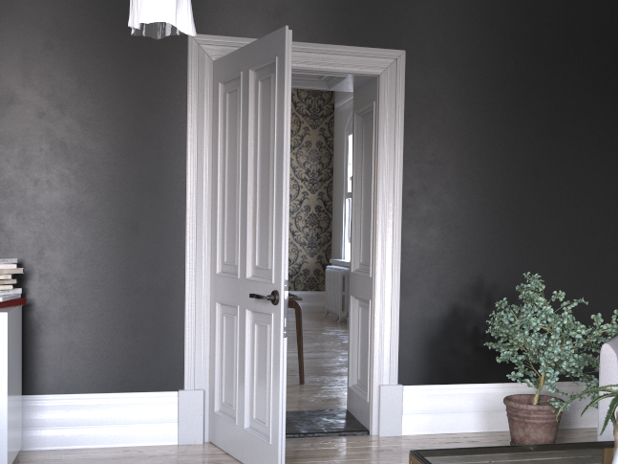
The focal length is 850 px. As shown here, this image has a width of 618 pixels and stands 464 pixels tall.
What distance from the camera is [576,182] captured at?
5.82 m

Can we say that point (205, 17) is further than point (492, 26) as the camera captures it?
No

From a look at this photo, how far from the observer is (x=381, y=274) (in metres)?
5.55

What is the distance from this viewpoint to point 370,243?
585 centimetres

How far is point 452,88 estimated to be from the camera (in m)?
5.65

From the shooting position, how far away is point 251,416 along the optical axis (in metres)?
4.76

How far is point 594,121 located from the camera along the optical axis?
230 inches

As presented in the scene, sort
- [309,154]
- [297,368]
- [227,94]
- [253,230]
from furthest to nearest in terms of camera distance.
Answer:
[309,154], [297,368], [227,94], [253,230]

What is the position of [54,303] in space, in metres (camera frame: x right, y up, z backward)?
(-1.52, -0.43, -5.17)

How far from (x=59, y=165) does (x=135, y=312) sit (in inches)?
38.8

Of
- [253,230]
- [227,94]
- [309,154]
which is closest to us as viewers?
[253,230]

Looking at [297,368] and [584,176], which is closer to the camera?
[584,176]

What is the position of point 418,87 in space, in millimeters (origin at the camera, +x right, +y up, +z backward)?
(726, 949, -5604)

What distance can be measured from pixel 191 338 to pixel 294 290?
9.36 metres

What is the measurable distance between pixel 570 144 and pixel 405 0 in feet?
4.94

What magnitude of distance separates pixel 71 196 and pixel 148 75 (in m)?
0.87

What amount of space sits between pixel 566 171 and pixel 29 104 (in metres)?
3.51

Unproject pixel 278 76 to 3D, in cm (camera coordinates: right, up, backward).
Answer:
(-16, 80, -445)

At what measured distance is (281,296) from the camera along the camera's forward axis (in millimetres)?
4376

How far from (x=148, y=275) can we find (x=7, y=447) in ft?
4.29

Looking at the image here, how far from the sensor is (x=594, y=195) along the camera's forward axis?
5.85m

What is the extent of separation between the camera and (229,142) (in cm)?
513

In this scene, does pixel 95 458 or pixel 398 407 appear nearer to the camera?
pixel 95 458
